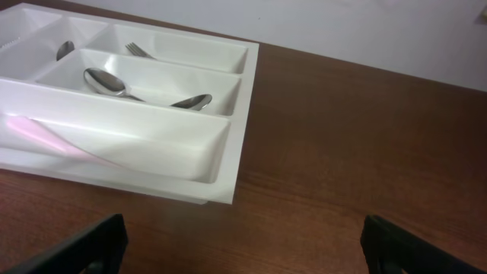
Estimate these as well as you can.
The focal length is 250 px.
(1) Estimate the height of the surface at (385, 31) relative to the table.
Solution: 7.8 cm
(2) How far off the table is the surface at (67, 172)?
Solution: 5.0 cm
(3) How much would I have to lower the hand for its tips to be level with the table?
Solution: 14.2 cm
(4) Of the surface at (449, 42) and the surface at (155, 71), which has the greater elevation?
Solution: the surface at (449, 42)
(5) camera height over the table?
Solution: 23.2 cm
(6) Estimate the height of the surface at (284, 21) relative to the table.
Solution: 5.5 cm
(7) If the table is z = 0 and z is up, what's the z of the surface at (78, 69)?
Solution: 3.1 cm
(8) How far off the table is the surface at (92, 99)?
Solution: 4.5 cm
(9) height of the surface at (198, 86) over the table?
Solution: 2.3 cm
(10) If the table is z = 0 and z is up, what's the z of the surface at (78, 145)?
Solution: 0.0 cm
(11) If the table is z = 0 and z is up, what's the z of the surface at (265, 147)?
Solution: 0.0 cm
